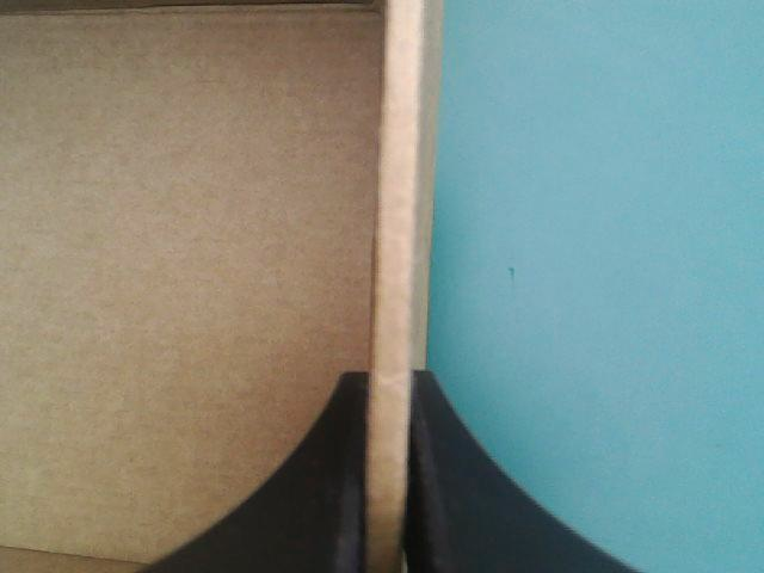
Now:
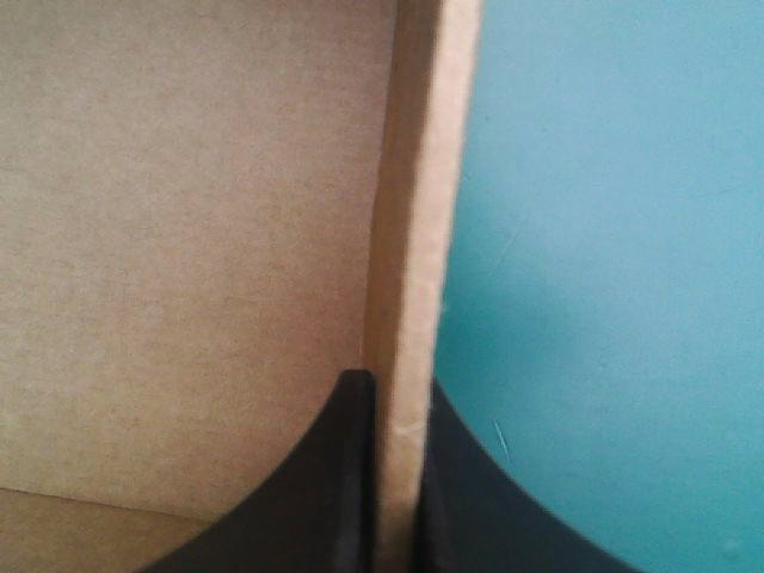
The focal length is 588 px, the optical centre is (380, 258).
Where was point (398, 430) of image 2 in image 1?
moved
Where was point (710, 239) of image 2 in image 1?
hidden
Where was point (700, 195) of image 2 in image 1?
hidden
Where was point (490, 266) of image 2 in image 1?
hidden
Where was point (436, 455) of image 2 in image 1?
on the gripper
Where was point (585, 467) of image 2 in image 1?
out of view
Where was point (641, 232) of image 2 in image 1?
hidden
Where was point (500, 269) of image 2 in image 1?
hidden
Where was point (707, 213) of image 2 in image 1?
hidden
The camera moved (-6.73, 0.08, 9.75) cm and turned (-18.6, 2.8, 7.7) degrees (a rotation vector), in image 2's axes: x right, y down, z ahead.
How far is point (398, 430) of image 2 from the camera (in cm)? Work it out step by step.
Match in image 1: it moved, so can't triangulate
Depth ≈ 8.2 cm
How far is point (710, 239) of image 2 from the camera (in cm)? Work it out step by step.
Match in image 1: hidden, so can't triangulate
Depth ≈ 16.4 cm
